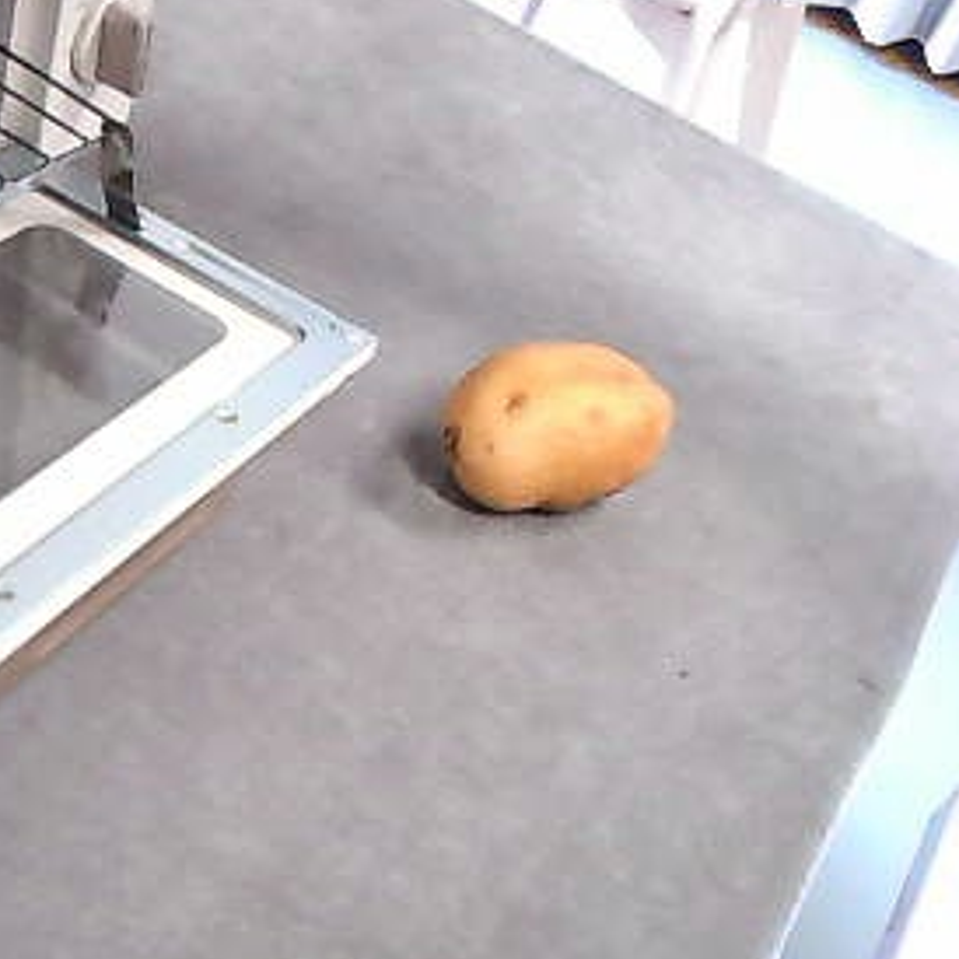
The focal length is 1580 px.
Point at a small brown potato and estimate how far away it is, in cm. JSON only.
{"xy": [558, 425], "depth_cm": 58.2}
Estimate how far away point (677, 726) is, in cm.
56.2
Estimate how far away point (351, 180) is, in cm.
74.9
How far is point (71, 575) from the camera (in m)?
0.462
